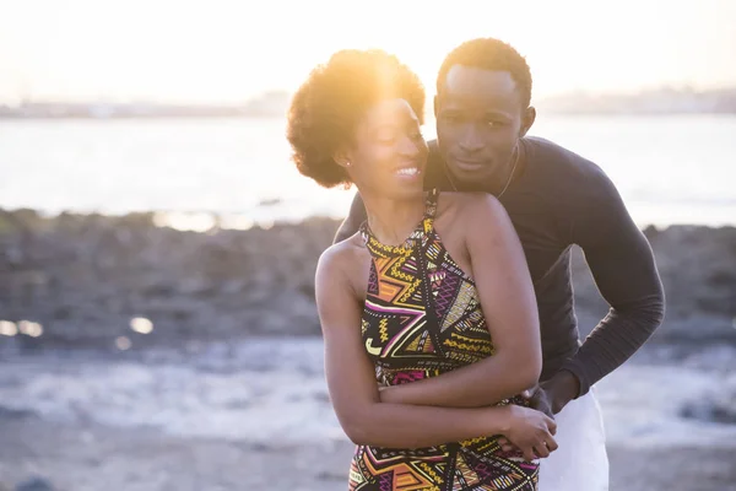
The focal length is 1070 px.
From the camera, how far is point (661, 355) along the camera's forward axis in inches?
460

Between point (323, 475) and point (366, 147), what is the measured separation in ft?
17.2

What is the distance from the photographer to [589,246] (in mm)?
2914

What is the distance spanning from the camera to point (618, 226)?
9.48 ft

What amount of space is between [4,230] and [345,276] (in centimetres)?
1861

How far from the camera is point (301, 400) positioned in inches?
377

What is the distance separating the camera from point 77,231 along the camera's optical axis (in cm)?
1922

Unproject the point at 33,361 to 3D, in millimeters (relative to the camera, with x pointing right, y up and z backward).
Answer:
(-3710, -1286, -11891)

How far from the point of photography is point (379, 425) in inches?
94.7

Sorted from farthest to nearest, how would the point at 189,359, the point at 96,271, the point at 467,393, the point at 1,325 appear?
the point at 96,271
the point at 1,325
the point at 189,359
the point at 467,393

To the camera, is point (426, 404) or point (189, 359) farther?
point (189, 359)

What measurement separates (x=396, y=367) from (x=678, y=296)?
13.1 meters

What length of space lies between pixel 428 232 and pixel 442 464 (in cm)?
52

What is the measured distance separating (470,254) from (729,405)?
7450 mm

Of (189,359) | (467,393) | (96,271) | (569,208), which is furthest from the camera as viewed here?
(96,271)

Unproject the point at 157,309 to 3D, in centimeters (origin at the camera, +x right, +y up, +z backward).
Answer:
(-293, -90, -1495)

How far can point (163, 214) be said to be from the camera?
82.3 ft

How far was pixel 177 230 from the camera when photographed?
18.6 meters

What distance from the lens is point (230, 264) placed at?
16.9 meters

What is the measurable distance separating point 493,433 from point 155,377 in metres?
8.83

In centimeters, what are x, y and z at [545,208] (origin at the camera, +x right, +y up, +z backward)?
(47, 10, -285)

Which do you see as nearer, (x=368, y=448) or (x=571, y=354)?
(x=368, y=448)
